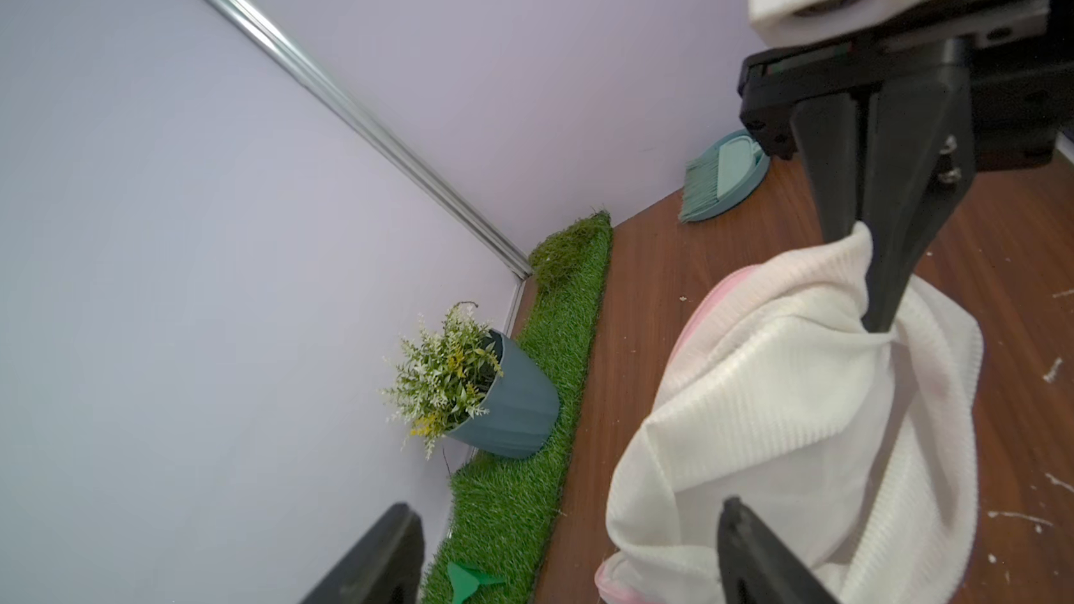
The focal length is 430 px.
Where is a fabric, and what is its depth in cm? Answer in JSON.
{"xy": [808, 415], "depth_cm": 12.9}
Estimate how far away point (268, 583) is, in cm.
45.4
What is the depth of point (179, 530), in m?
0.416
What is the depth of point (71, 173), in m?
0.429
